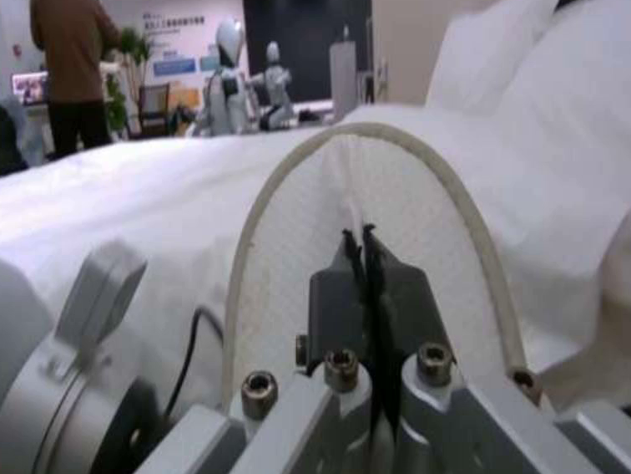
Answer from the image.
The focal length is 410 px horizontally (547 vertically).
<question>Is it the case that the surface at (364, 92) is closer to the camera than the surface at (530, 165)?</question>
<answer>no</answer>
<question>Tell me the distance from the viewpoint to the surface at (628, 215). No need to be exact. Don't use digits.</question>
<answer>four hundred eight millimetres</answer>
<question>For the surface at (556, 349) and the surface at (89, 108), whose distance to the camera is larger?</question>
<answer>the surface at (89, 108)</answer>
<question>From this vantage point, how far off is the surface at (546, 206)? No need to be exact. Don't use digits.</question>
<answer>four hundred sixty-one millimetres</answer>
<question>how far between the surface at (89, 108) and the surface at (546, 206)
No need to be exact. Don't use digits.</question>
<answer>three thousand two hundred sixty-five millimetres</answer>
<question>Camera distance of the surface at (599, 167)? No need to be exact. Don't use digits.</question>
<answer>four hundred ninety-two millimetres</answer>
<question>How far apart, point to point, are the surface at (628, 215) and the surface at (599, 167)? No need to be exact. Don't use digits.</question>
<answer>one hundred one millimetres</answer>
